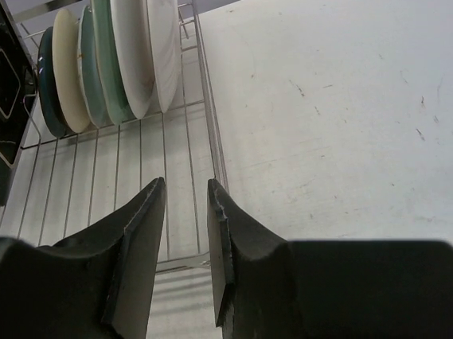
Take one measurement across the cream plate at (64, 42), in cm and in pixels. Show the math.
True span: about 13.8 cm
Opposite edges: (61, 10), (76, 132)
Span in the image = sqrt((76 - 61)^2 + (132 - 10)^2) = 123 px
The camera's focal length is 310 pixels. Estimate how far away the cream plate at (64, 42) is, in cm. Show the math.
Distance = focal length * true span / span in the image = 310 * 13.8 / 123 = 34.8 cm
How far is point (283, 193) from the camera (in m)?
0.319
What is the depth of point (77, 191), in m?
0.390
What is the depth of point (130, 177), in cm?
37.9
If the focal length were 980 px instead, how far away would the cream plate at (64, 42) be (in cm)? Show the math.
Distance = focal length * true span / span in the image = 980 * 13.8 / 123 = 110.0 cm
